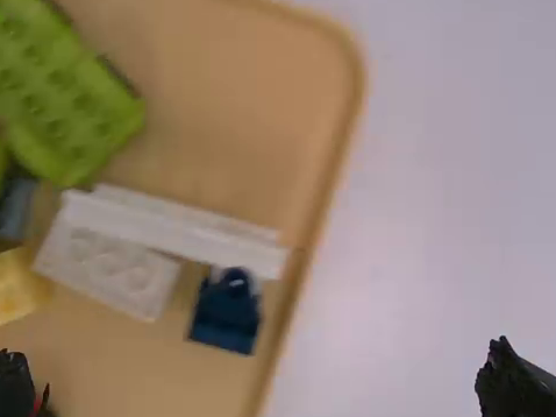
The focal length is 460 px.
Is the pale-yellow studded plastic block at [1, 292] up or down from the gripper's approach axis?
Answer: down
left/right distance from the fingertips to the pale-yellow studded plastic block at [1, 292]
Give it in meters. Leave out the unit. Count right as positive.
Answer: -0.12
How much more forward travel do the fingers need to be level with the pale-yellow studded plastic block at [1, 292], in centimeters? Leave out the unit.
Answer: 10
